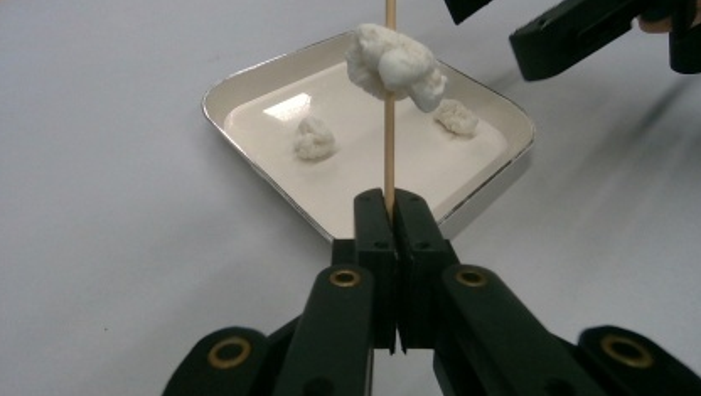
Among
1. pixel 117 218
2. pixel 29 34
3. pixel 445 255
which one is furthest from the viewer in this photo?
pixel 29 34

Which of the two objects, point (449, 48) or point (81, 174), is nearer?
point (81, 174)

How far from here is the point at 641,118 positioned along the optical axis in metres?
0.256

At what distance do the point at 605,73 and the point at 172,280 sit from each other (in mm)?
343

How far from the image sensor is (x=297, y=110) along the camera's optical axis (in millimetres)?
228

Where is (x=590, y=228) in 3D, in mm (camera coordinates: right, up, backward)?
(124, -16, -189)

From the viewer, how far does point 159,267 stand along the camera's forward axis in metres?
0.155

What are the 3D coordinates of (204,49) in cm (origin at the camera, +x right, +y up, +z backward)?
(-10.8, 11.0, -26.9)

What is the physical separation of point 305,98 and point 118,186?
11.8 centimetres

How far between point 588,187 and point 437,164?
88mm

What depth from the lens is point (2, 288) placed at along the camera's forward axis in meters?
0.144

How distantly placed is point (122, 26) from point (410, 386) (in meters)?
0.321

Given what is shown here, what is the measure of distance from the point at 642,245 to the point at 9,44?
0.412 metres

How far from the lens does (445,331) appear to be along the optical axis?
0.215 ft

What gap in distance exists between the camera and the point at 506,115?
8.86 inches

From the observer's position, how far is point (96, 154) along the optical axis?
194 mm

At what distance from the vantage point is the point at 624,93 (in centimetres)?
27.7

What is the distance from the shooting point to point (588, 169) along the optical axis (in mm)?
218

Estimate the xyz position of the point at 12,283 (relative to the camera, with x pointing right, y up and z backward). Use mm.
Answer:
(-136, -35, -145)

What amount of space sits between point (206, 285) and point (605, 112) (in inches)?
11.06

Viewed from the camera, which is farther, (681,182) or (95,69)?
(95,69)

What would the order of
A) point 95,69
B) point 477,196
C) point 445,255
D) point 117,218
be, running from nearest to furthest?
point 445,255, point 117,218, point 477,196, point 95,69
